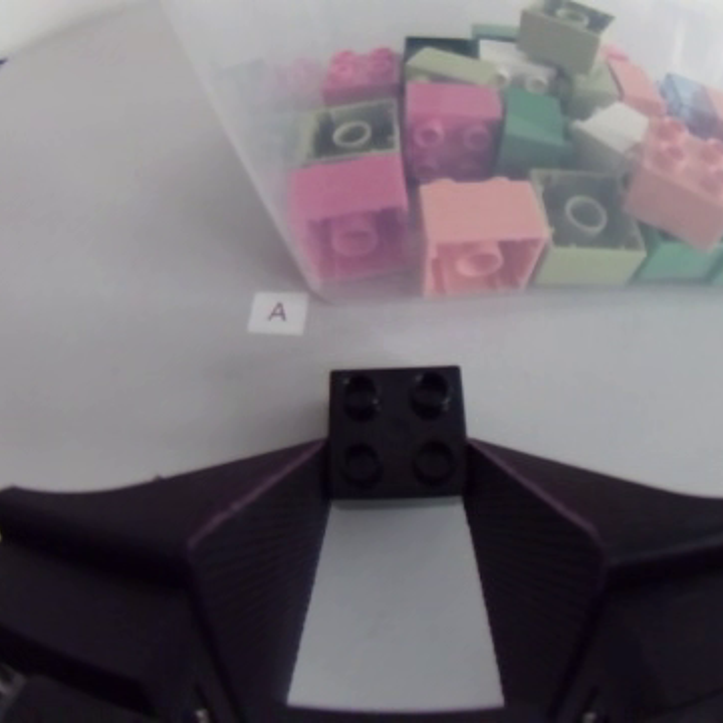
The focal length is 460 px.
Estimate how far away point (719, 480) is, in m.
0.106
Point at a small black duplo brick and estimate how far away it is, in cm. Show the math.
Location: (398, 426)
Endpoints: (328, 436), (465, 431)
Size in pixels = √((465 - 328)² + (436 - 431)²) = 137 px
Physical size ≈ 3.1 cm
Depth = focal length · physical size / size in pixels = 460 · 3.1 / 137 = 10.4 cm
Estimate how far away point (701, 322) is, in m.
0.133
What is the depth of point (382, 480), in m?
0.095
